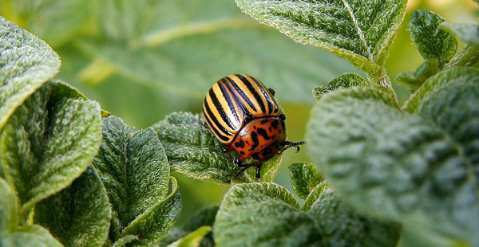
depth of the green leaf near [203, 150] (cm):
7
